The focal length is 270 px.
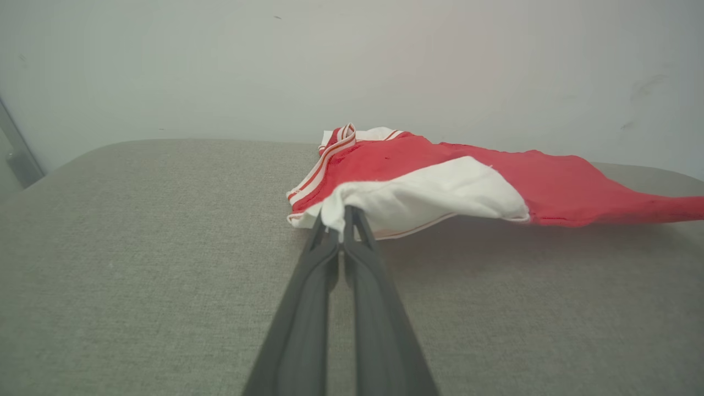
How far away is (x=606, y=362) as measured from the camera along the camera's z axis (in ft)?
0.572

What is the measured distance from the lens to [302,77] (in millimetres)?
541

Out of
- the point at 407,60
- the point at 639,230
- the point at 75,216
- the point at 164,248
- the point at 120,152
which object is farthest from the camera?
the point at 407,60

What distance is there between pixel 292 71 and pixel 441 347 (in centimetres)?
52.6

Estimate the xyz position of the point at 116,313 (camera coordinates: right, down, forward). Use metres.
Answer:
(-0.162, 0.085, 0.175)

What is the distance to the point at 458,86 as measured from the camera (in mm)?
566

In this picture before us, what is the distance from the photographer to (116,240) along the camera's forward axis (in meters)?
0.226

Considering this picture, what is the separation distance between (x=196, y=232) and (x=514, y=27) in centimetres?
64.0

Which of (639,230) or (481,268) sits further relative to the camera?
(639,230)

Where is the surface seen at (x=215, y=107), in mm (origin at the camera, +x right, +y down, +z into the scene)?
(-291, -176, 565)

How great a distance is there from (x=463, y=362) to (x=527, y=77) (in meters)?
0.611

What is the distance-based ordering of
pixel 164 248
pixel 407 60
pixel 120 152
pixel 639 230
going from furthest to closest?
pixel 407 60, pixel 120 152, pixel 639 230, pixel 164 248

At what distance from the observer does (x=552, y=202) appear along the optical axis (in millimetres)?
267

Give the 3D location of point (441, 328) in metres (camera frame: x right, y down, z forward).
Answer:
(0.062, 0.097, 0.185)

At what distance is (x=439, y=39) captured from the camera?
514 millimetres

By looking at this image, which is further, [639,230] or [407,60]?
[407,60]

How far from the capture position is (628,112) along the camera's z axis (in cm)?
61.7

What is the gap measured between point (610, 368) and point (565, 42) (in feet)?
2.009

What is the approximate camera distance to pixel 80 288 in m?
0.187

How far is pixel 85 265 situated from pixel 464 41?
2.108 ft

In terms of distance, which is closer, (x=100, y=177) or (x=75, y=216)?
(x=75, y=216)

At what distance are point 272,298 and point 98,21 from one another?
2.072 feet

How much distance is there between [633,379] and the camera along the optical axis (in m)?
0.166
